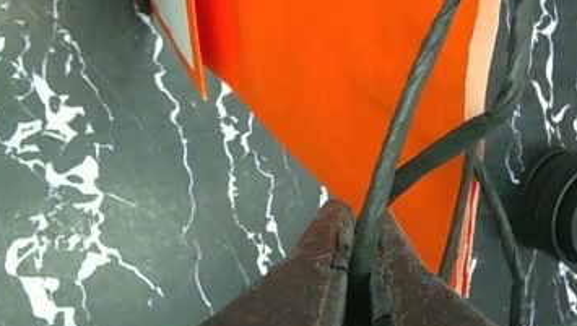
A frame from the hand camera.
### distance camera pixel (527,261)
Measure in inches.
22.9 in

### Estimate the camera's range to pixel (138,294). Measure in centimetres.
43.3 cm

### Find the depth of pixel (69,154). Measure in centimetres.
40.3 cm

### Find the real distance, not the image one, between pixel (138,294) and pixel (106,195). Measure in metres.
0.064 m

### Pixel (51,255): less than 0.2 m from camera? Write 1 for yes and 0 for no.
0

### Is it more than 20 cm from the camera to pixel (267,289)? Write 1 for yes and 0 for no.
0

